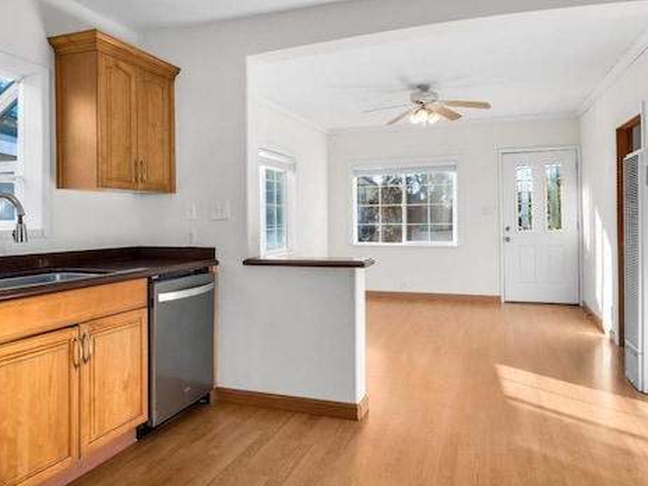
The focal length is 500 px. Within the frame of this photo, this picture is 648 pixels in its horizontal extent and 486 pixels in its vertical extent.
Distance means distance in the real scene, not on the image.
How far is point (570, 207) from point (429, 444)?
478cm

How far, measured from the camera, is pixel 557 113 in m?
6.24

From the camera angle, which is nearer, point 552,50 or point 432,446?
point 432,446

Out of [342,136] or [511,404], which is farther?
[342,136]

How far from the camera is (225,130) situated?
3.16 metres

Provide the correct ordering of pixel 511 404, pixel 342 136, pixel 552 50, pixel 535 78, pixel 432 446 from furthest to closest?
pixel 342 136, pixel 535 78, pixel 552 50, pixel 511 404, pixel 432 446

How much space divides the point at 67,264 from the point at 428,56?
308 cm

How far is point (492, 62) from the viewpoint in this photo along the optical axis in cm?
419

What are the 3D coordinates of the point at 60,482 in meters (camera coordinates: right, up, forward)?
(-1.13, -1.03, 2.14)

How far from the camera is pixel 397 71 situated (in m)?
4.43

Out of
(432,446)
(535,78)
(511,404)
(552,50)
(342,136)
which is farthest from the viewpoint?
(342,136)

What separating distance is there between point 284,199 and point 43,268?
3867mm

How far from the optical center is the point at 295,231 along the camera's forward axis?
636cm

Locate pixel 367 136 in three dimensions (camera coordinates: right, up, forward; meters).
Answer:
(0.63, 1.54, 7.12)

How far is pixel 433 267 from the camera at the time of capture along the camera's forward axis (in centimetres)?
690

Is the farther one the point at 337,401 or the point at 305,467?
the point at 337,401

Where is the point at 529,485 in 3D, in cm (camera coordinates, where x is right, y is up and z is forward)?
(89, -104, 219)

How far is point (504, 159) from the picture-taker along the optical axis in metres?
6.54

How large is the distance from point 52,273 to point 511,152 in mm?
5683

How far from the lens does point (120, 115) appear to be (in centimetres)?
281

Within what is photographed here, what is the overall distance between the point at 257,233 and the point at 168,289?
767mm

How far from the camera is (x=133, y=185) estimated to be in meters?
2.92

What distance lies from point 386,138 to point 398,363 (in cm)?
394
